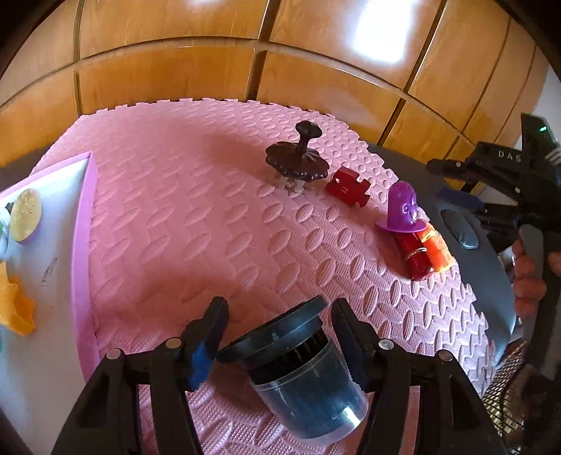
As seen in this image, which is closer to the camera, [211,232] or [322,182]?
[211,232]

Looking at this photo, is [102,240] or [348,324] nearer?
[348,324]

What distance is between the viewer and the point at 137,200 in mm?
159

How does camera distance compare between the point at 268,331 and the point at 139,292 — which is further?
the point at 139,292

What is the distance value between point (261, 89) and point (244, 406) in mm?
491

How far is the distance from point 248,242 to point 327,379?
4.45 inches

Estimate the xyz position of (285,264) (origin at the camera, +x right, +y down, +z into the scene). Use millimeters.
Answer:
(5, 15, 161)

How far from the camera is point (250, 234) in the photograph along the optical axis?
169mm

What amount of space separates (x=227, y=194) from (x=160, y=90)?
0.333 m

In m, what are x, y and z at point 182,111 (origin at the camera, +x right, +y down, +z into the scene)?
(-0.160, -0.222, 0.284)

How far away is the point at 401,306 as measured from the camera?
0.534 feet

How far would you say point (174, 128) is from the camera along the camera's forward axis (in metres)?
0.246

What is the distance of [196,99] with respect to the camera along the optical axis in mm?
340

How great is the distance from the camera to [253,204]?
0.191 m

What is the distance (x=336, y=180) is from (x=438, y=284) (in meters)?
0.166

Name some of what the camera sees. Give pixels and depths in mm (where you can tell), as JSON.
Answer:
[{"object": "white tray", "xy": [82, 245]}, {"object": "knob", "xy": [296, 163], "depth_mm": 190}, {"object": "chunky red block", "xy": [347, 186], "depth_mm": 214}, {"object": "jar", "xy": [302, 378], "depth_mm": 82}, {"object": "pink foam mat", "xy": [175, 217], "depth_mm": 160}]

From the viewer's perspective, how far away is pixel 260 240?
169 mm

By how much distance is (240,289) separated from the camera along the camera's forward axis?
0.139m
